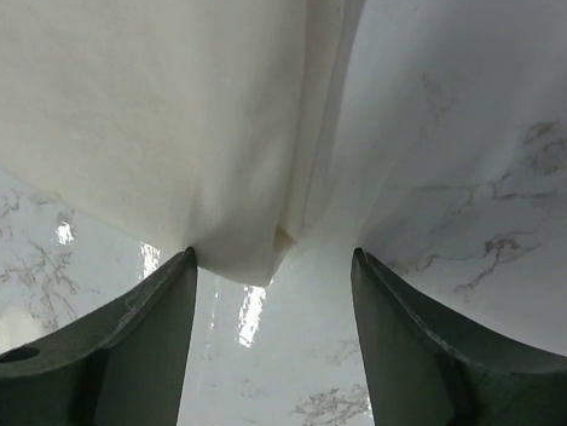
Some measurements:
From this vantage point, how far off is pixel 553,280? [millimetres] 127 mm
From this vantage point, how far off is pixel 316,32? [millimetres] 120 mm
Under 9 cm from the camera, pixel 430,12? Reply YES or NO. NO
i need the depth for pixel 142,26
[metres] 0.142 m
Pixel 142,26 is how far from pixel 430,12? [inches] 3.4 in
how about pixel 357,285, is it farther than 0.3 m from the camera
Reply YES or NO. NO
